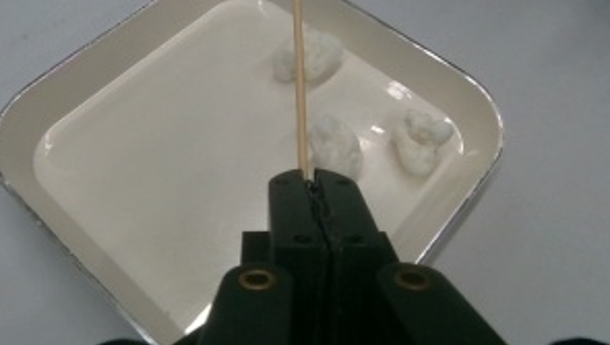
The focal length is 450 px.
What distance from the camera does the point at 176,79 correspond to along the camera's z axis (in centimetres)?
19.2

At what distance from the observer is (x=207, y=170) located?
0.172m

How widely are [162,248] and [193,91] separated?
0.071 meters

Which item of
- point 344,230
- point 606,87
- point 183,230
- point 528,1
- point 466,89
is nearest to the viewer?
point 344,230

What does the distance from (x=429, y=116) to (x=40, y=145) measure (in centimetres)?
15.1

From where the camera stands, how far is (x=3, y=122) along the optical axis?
154 millimetres

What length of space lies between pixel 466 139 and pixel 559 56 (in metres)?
0.075

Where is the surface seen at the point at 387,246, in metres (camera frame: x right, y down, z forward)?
(0.015, 0.013, 0.082)

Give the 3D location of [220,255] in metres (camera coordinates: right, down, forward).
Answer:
(-0.030, 0.029, 0.157)

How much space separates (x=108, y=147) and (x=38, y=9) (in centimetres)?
9.3

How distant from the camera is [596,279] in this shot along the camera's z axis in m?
0.168

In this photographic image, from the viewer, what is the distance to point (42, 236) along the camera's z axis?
0.508 ft

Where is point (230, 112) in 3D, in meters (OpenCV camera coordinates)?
(-0.031, -0.025, 0.186)

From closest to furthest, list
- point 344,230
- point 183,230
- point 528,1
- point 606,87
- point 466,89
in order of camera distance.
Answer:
1. point 344,230
2. point 183,230
3. point 466,89
4. point 606,87
5. point 528,1

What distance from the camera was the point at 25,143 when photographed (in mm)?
164

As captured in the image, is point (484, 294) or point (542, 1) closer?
point (484, 294)

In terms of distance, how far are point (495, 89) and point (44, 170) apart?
0.633ft

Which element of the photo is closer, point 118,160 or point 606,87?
point 118,160

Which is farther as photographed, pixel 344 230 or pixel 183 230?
pixel 183 230

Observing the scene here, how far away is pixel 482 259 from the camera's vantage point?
168 mm

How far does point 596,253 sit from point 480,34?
0.111 meters

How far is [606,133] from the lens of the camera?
200 millimetres

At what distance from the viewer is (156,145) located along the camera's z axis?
176 mm
